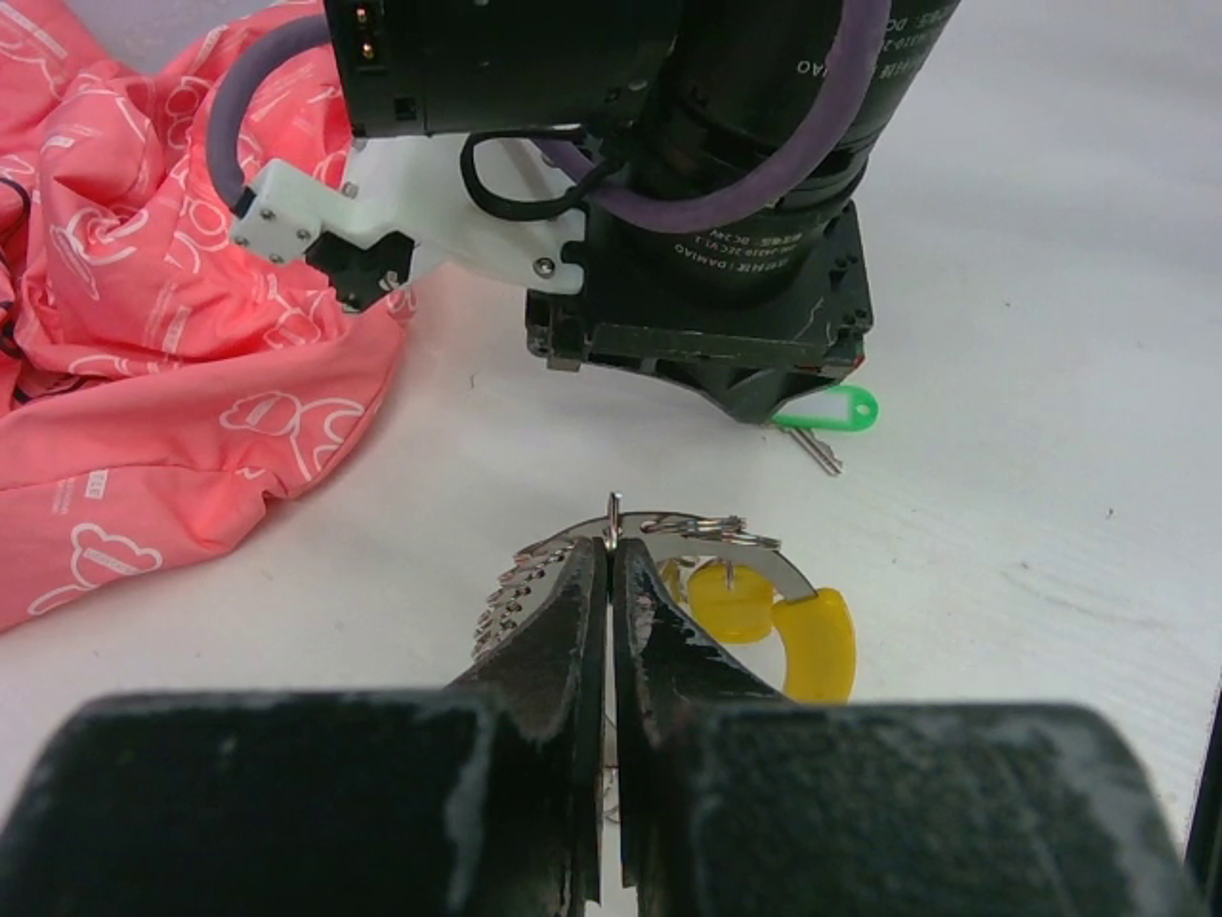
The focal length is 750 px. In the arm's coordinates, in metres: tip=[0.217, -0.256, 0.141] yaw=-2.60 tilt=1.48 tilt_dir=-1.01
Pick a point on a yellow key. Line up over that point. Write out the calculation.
Yellow key: pixel (802, 642)
Spot straight below the gripper: (677, 723)
Error right in the image ≈ 0.039 m
Error up in the image ≈ -0.006 m, ignoring height (the point only appears above the landing spot because of the viewpoint)
Image right, in the arm's axes = (cos(yaw), sin(yaw)) = (cos(-2.60), sin(-2.60)) = (-0.857, -0.516)
Image up, in the arm's axes = (-sin(yaw), cos(yaw)) = (0.516, -0.857)
Move = error right × image right + error up × image up = 0.039 × (-0.857, -0.516) + (-0.006) × (0.516, -0.857) = (-0.037, -0.015) m
New position = tip + move = (0.217, -0.256) + (-0.037, -0.015) = (0.180, -0.271) m
Length of the move = √((-0.037)² + (-0.015)²) = 0.040 m
Already lined up (within 0.02 m)? 0.040 ≥ 0.02, so no
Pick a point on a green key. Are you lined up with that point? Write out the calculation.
Green key: pixel (827, 407)
Spot straight below the gripper: (677, 723)
Error right in the image ≈ 0.070 m
Error up in the image ≈ 0.122 m
Image right, in the arm's axes = (cos(yaw), sin(yaw)) = (cos(-2.60), sin(-2.60)) = (-0.857, -0.516)
Image up, in the arm's axes = (-sin(yaw), cos(yaw)) = (0.516, -0.857)
Move = error right × image right + error up × image up = 0.070 × (-0.857, -0.516) + 0.122 × (0.516, -0.857) = (0.003, -0.141) m
New position = tip + move = (0.217, -0.256) + (0.003, -0.141) = (0.220, -0.397) m
Length of the move = √(0.003² + (-0.141)²) = 0.141 m
Lined up (within 0.02 m)? 0.141 ≥ 0.02, so no
